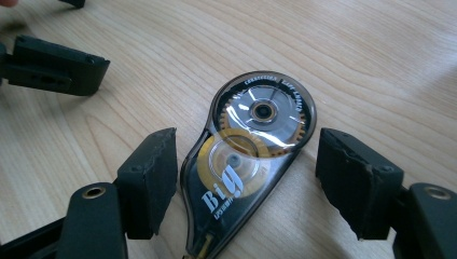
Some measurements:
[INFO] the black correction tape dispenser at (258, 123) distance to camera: 0.10 metres
